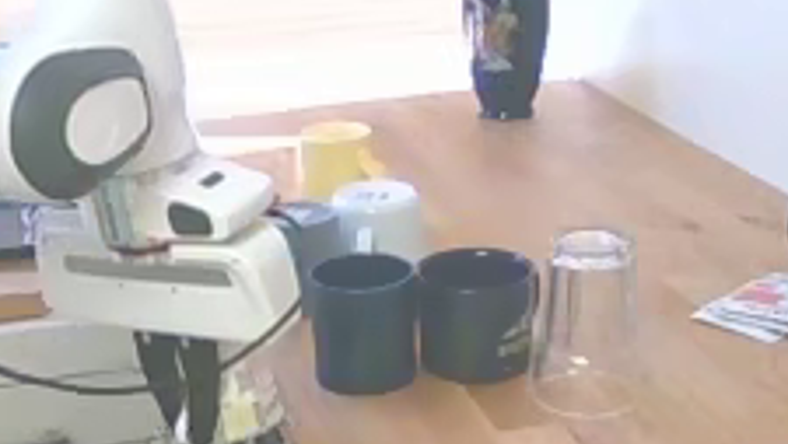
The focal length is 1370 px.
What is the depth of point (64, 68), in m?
0.780
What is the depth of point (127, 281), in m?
0.940
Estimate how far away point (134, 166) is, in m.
0.868
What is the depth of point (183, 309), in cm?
92.4
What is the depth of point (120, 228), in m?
0.888
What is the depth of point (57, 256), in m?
0.964
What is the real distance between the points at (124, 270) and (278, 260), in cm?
11.7
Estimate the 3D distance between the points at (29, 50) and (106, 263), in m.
0.200
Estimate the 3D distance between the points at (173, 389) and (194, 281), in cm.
10.5
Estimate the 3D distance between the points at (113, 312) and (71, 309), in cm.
3.9
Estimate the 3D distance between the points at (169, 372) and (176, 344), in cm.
2.9
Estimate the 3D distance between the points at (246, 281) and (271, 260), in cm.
2.2
